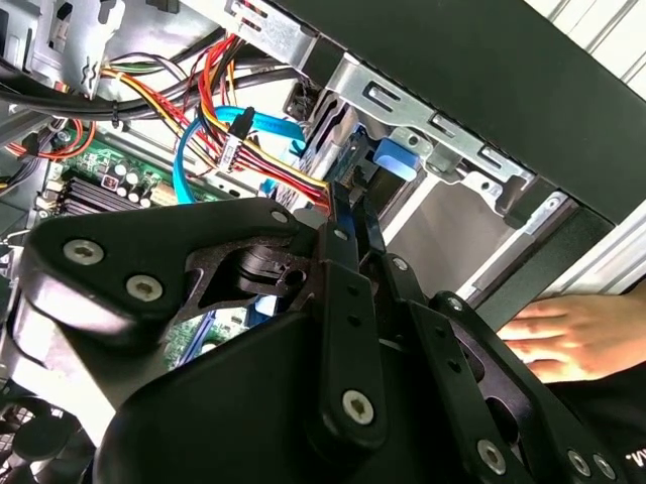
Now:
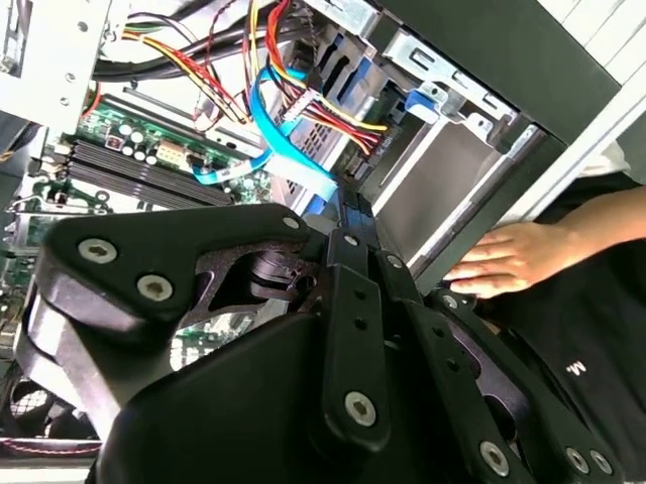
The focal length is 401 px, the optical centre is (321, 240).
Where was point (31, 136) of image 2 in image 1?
[33, 168]
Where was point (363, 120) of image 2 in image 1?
[325, 172]
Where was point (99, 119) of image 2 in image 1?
[98, 158]
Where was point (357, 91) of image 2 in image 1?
[330, 138]
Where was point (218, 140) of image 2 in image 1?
[220, 187]
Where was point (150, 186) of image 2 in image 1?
hidden
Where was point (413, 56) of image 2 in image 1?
[368, 93]
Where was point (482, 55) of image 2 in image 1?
[468, 94]
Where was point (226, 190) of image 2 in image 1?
hidden
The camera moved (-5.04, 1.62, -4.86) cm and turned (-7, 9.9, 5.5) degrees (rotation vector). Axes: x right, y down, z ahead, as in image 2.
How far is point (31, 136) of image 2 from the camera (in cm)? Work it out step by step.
Match in image 1: (33, 168)
Lens distortion: small
Corrected for the turn = (33, 168) rotated by (7, -9.9, -5.5) degrees = (-109, 137)
Disparity in x = -109 - 31 = -140 px
Pixels from centre = -109 - 321 = -430 px
Depth = (focal length * move right - pixels from centre * move ahead) / disparity = (401 * (-5.04) - (-430) * (-4.86)) / (-140) = (-2021.04 - 2089.8) / (-140) = -4110.84 / (-140) = 29.4 cm
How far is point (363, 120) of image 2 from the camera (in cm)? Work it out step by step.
Match in image 1: (325, 172)
Lens distortion: small
Corrected for the turn = (325, 172) rotated by (7, -9.9, -5.5) degrees = (245, 122)
Disparity in x = 245 - 363 = -118 px
Pixels from centre = 245 - 321 = -76 px
Depth = (focal length * move right - pixels from centre * move ahead) / disparity = (401 * (-5.04) - (-76) * (-4.86)) / (-118) = (-2021.04 - 369.36) / (-118) = -2390.4 / (-118) = 20.3 cm
